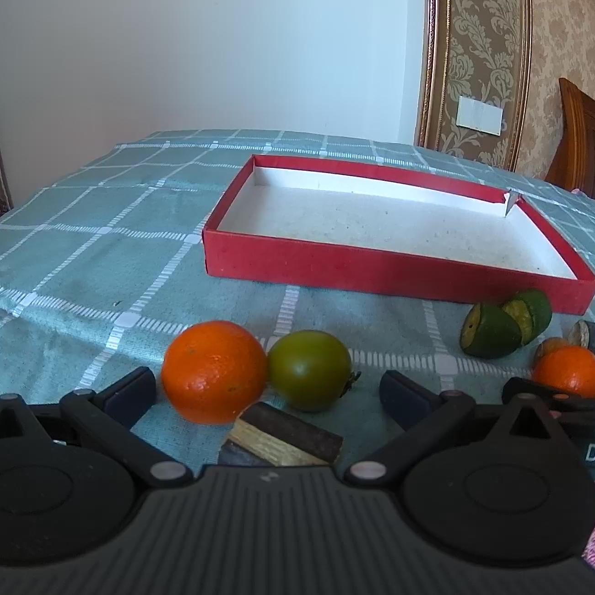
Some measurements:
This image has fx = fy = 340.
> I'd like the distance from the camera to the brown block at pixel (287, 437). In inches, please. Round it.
4 inches
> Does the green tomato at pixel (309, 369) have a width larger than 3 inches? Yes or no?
no
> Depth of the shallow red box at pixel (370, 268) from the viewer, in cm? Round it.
20 centimetres
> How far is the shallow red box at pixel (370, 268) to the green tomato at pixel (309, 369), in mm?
92 millimetres
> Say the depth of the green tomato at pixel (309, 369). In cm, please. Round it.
13 centimetres
